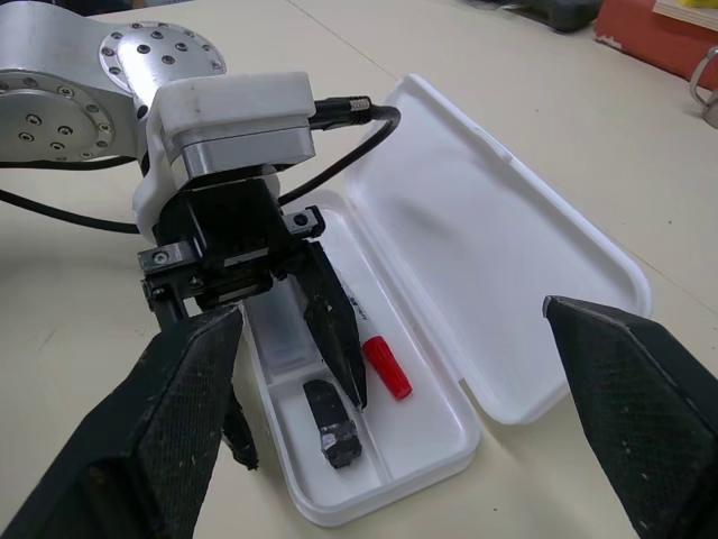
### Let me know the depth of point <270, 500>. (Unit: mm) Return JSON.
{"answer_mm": 182}

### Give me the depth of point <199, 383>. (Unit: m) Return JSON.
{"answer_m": 0.076}

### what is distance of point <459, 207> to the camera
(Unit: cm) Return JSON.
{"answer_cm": 22.2}

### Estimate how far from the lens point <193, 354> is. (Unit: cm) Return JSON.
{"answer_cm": 7.4}

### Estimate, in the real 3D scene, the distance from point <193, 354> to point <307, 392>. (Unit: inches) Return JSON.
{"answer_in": 5.6}

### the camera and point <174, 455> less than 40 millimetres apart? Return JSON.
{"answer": false}

